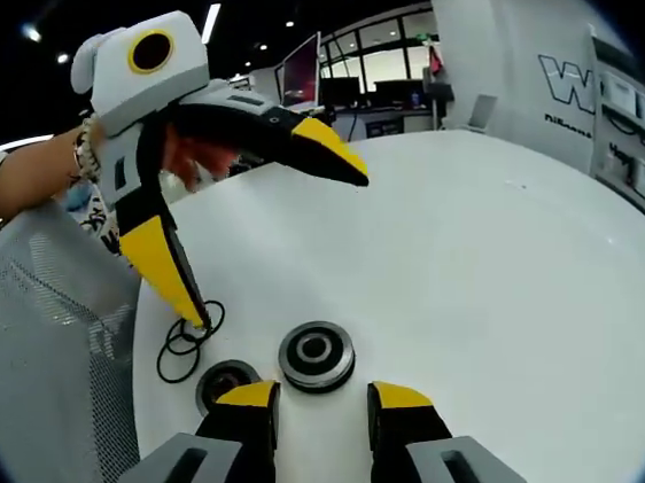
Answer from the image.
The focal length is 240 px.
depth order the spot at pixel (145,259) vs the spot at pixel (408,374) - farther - the spot at pixel (408,374)
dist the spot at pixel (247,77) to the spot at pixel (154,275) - 5.666 m
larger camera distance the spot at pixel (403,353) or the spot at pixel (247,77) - the spot at pixel (247,77)
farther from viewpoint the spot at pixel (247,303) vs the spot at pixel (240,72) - the spot at pixel (240,72)
